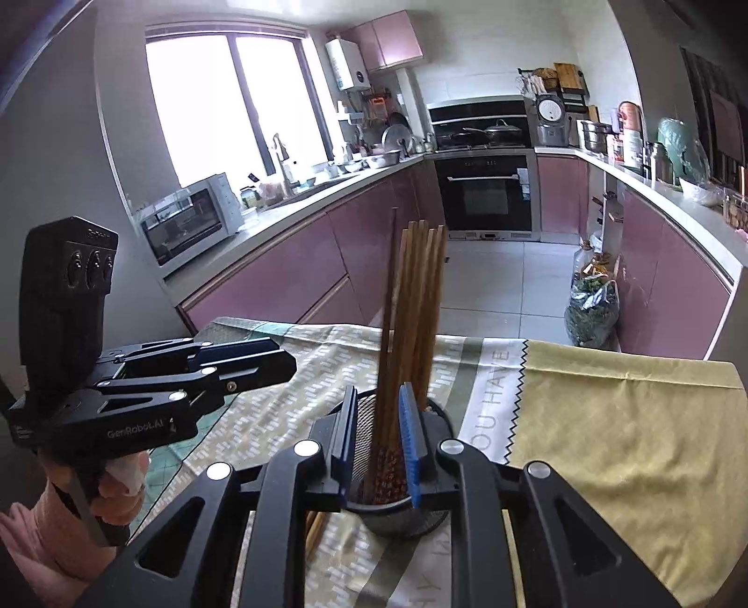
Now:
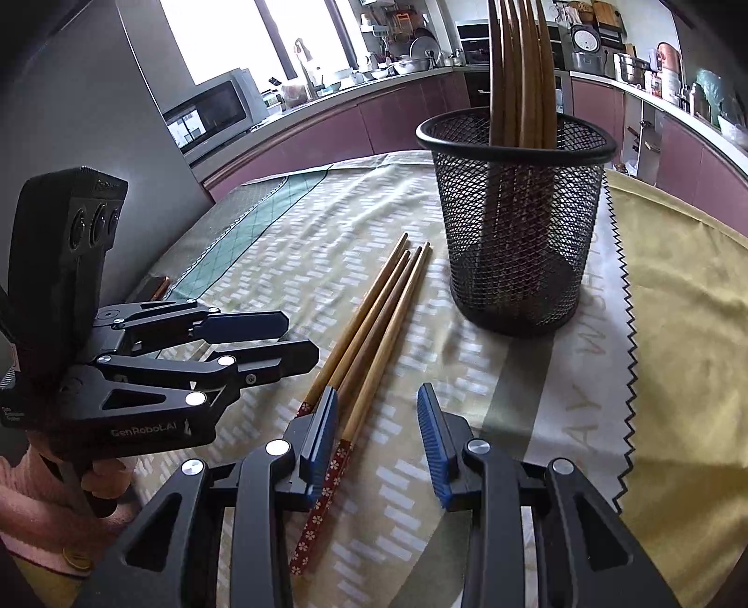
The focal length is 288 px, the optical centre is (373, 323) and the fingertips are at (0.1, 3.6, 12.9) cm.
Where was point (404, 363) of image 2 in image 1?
[321, 549]
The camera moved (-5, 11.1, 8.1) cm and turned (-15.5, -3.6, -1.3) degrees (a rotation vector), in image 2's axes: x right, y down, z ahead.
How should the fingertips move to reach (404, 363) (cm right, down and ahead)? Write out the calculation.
Match in image 1: (321, 549)
Lens distortion: too large to triangulate
Estimated depth ~ 14.6 cm
Right of the camera = (x - centre x) * depth / focal length = (404 - 373) * 14.6 / 288 = 1.6 cm
Down from the camera = (y - centre y) * depth / focal length = (363 - 323) * 14.6 / 288 = 2.0 cm
From the fingertips = (right, down, depth) - fingertips = (1.6, 2.0, 14.6) - (0.1, 3.6, 12.9) = (1.5, -1.6, 1.7) cm
Between the fingers? no
